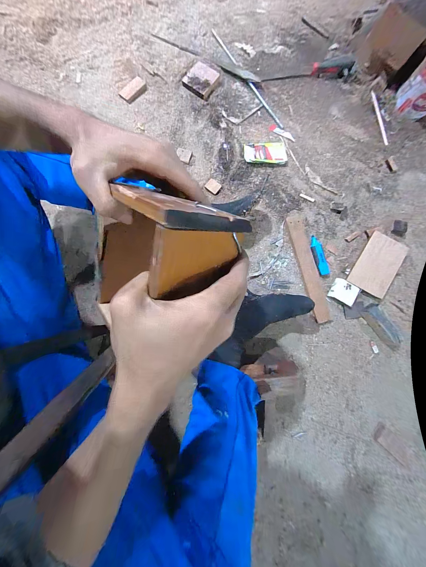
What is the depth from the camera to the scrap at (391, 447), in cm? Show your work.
Edges: (374, 430), (408, 462)
Real size parallel to the image plane: about 9.9 cm
Size in pixels = sqrt((408 - 374)^2 + (462 - 430)^2) = 47 px
Focal length: about 210 px
Distance from the camera = focal length * real size / size in pixels = 210 * 9.9 / 47 = 44.2 cm
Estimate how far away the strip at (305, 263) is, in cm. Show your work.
Edges: (291, 215), (325, 323)
Real size parallel to the image plane: about 27.6 cm
Size in pixels = sqrt((325 - 291)^2 + (323 - 215)^2) = 113 px
Distance from the camera = focal length * real size / size in pixels = 210 * 27.6 / 113 = 51.3 cm
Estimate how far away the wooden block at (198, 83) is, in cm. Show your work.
Edges: (211, 66), (192, 92)
Real size parallel to the image plane: about 9.1 cm
Size in pixels = sqrt((211 - 192)^2 + (92 - 66)^2) = 32 px
Distance from the camera = focal length * real size / size in pixels = 210 * 9.1 / 32 = 59.7 cm
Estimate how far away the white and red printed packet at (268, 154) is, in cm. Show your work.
Edges: (243, 153), (287, 153)
Real size parallel to the image plane: about 11.4 cm
Size in pixels = 287 - 243 = 44 px
Distance from the camera = focal length * real size / size in pixels = 210 * 11.4 / 44 = 54.4 cm
